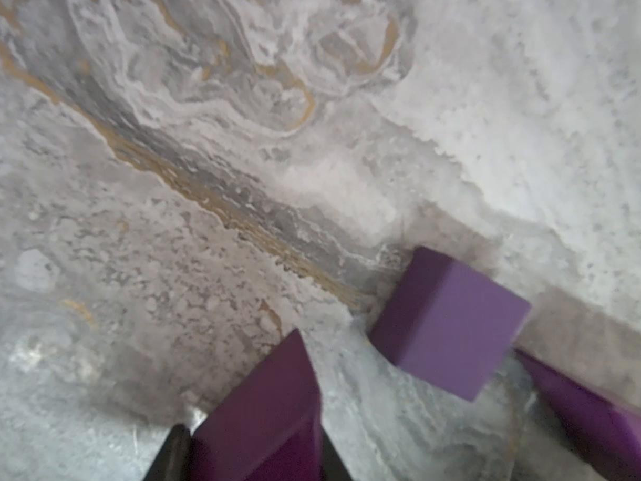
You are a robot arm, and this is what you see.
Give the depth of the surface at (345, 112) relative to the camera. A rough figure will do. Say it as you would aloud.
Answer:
nine centimetres
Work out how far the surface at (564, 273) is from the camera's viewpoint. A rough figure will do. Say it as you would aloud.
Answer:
thirteen centimetres
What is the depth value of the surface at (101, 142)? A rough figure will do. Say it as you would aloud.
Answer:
seven centimetres
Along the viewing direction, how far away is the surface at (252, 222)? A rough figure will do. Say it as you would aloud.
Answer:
nine centimetres
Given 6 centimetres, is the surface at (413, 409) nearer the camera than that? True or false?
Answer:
false
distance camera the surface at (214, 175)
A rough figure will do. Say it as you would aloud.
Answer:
eight centimetres
